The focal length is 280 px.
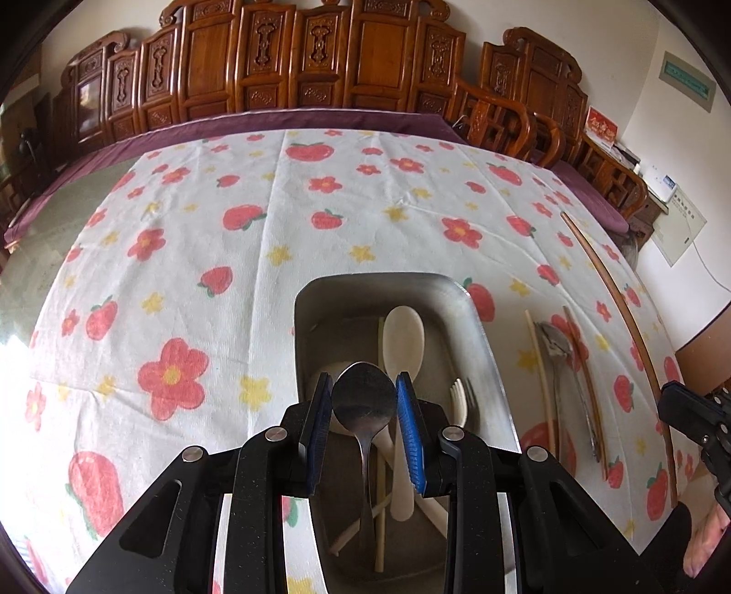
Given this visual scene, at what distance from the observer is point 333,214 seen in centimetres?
30.8

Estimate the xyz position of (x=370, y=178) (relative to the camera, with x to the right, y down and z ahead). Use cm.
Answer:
(0.8, -18.8, 36.8)

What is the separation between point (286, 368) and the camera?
0.201m

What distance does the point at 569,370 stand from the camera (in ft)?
0.758

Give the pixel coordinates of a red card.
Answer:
[602,129]

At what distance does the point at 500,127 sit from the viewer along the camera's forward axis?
66.0cm

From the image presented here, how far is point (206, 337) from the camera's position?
0.671 feet

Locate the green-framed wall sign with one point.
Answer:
(688, 82)

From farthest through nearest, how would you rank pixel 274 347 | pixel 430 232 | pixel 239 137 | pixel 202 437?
pixel 239 137
pixel 430 232
pixel 274 347
pixel 202 437

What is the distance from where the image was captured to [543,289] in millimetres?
291

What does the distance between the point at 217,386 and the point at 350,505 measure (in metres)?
0.127

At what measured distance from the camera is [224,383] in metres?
0.187

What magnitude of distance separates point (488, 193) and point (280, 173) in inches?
12.81

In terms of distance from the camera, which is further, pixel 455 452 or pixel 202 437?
pixel 202 437

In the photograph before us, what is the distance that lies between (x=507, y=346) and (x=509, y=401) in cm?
5.5

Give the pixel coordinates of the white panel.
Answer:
(681, 229)

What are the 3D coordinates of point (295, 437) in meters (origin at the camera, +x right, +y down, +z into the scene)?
(-0.022, 0.040, 0.081)

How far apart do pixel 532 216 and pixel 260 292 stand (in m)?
0.425

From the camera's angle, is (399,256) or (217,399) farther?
(399,256)

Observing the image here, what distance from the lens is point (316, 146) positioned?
1.366ft
